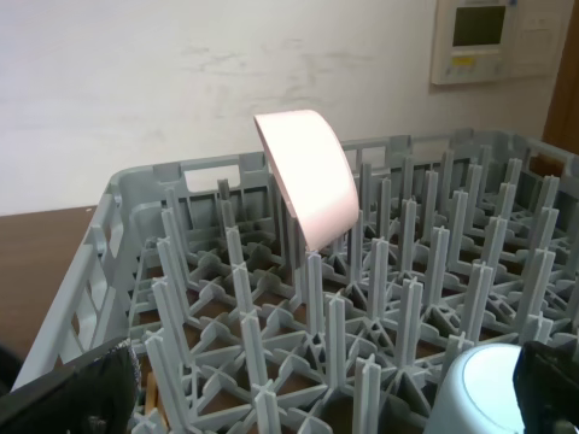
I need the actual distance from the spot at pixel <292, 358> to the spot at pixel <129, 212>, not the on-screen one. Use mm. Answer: 255
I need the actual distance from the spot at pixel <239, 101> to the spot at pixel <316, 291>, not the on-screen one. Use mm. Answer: 370
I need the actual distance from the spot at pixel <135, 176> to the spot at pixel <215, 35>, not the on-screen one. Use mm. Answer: 232
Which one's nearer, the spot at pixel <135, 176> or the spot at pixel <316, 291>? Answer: spot at pixel <316, 291>
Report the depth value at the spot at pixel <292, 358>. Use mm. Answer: 292
